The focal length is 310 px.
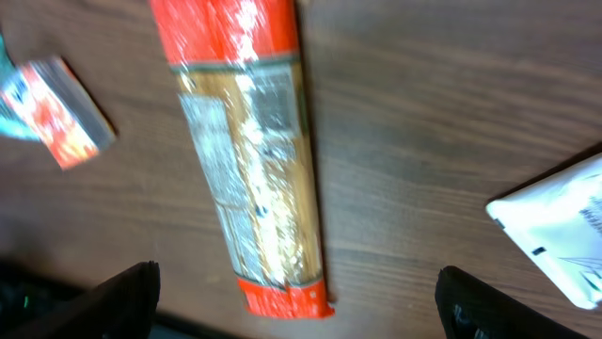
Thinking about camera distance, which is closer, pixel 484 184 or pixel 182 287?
pixel 484 184

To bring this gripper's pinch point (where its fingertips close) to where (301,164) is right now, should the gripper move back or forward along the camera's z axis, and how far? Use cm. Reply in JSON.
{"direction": "forward", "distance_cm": 10.8}

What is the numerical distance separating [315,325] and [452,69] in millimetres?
288

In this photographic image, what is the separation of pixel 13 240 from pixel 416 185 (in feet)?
1.614

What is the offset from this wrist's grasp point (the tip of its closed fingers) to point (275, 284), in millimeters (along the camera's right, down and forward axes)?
(-19, 62, 159)

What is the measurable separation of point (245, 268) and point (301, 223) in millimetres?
72

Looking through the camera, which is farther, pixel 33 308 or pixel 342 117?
pixel 33 308

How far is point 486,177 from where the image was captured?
0.673 feet

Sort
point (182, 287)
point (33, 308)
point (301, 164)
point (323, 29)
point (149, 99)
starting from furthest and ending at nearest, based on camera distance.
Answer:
point (33, 308)
point (182, 287)
point (149, 99)
point (301, 164)
point (323, 29)

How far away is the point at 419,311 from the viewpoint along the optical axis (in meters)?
0.284

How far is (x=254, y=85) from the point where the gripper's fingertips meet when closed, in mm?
117

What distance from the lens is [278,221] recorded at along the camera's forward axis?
22.3cm

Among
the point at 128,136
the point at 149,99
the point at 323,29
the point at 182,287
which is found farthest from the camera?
the point at 182,287

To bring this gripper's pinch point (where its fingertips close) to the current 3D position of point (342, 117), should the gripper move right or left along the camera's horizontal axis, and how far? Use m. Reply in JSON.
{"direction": "right", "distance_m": 0.030}

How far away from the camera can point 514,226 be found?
202mm

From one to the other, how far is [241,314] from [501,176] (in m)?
0.303

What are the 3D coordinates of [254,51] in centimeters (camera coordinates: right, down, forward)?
(-2.4, -6.3, 16.5)

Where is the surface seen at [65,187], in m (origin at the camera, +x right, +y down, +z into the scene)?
(-0.241, 0.020, 0.313)

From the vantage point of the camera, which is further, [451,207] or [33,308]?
[33,308]

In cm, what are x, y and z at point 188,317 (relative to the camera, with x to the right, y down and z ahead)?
(-14.0, 19.1, 38.7)

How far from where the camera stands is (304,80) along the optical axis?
200 millimetres

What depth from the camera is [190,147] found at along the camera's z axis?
9.81 inches

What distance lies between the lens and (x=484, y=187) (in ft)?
0.686

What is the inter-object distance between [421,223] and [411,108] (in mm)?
94

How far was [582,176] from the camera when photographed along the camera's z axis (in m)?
0.179

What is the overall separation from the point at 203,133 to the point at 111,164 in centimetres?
13.5

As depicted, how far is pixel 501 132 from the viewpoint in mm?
188
